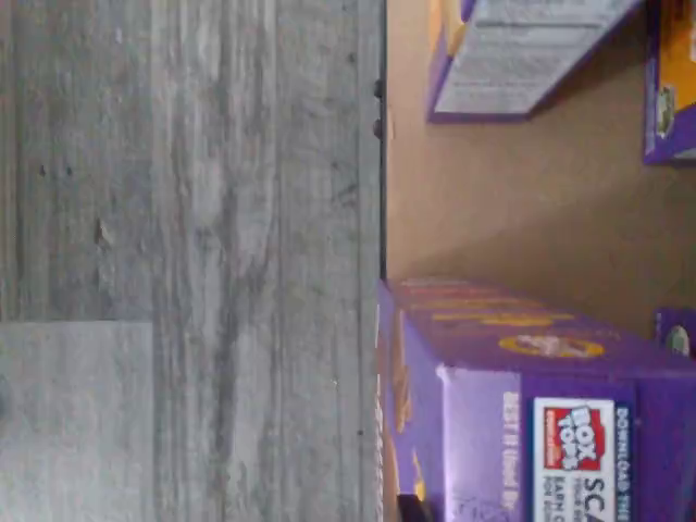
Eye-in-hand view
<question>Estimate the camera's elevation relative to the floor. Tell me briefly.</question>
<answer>It's 390 millimeters up.</answer>
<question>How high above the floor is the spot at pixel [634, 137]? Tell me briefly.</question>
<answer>It's 71 millimeters up.</answer>
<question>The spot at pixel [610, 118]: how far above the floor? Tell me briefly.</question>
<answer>It's 71 millimeters up.</answer>
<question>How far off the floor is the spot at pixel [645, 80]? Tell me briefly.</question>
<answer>Its height is 73 millimeters.</answer>
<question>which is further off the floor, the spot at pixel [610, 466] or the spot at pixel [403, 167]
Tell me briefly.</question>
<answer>It's the spot at pixel [610, 466].</answer>
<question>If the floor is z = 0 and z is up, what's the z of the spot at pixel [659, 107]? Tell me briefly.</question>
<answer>Its height is 88 millimeters.</answer>
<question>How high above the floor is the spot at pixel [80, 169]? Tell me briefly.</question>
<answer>Its height is 0 millimeters.</answer>
